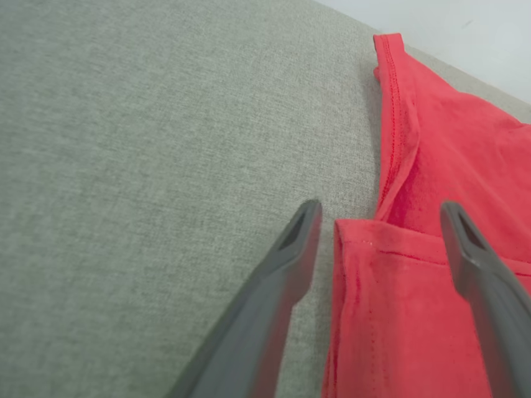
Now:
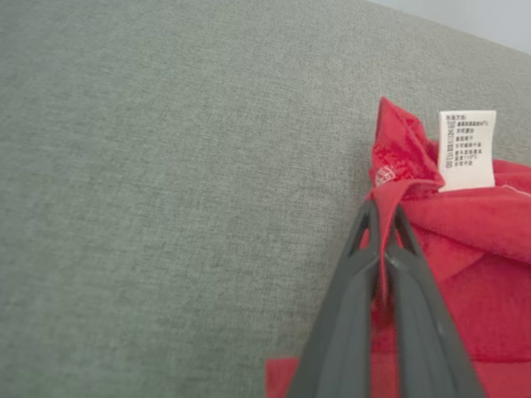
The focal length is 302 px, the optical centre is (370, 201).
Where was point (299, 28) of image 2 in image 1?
[296, 44]
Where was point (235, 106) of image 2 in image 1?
[237, 121]
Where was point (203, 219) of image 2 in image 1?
[207, 240]
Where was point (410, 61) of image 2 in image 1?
hidden
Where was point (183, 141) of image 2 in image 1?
[184, 155]
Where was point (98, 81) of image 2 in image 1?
[88, 80]
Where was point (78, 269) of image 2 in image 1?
[71, 291]
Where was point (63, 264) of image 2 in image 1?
[53, 285]
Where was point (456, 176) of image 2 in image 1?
hidden
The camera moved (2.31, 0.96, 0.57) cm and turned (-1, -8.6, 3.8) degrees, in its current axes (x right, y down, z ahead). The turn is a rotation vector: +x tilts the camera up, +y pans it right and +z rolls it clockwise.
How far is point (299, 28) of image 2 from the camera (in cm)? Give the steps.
In image 1: (296, 44)
Lens distortion: small
Without the rotation = (296, 44) rotated by (1, 8.6, -3.8) degrees = (332, 45)
Shift in x = 332 - 299 = 33 px
Pixels from centre = 332 - 370 = -38 px
Depth = (focal length * move right - pixels from centre * move ahead) / shift = (302 * 2.31 - (-38) * 0.57) / 33 = (697.62 - (-21.66)) / 33 = 719.28 / 33 = 21.8 cm
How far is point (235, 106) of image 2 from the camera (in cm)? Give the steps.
In image 1: (237, 121)
Lens distortion: small
Without the rotation = (237, 121) rotated by (1, 8.6, -3.8) degrees = (283, 127)
Shift in x = 283 - 235 = 48 px
Pixels from centre = 283 - 370 = -87 px
Depth = (focal length * move right - pixels from centre * move ahead) / shift = (302 * 2.31 - (-87) * 0.57) / 48 = (697.62 - (-49.59)) / 48 = 747.21 / 48 = 15.6 cm
